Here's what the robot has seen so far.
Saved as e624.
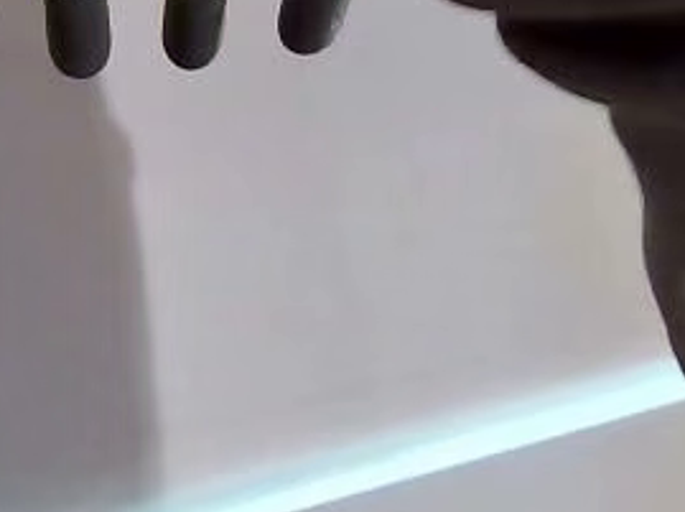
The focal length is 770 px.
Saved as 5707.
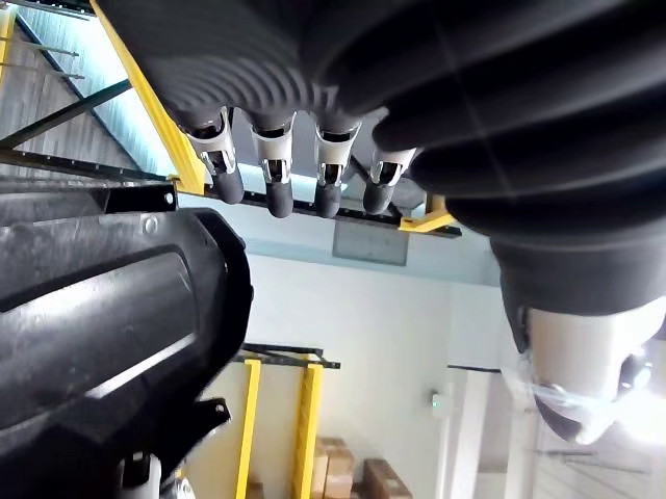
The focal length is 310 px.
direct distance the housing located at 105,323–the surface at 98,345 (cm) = 1.2
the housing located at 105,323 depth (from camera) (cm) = 17.4
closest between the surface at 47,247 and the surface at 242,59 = surface at 242,59
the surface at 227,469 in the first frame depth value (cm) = 75.6
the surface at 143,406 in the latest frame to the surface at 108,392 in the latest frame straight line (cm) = 2.3
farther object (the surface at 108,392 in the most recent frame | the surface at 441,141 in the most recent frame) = surface at 108,392 in the most recent frame
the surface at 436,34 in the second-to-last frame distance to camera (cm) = 86.3
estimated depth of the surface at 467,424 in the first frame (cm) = 85.9
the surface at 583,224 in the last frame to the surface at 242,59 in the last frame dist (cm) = 7.7
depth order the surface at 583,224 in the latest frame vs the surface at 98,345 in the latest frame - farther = surface at 98,345 in the latest frame
